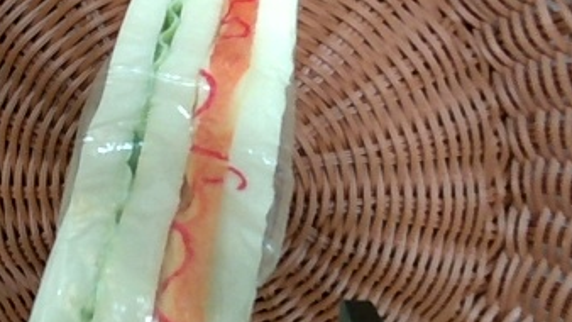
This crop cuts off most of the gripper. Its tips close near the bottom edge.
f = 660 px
Aim at the sandwich near (x=170, y=212) image vertical direction = up
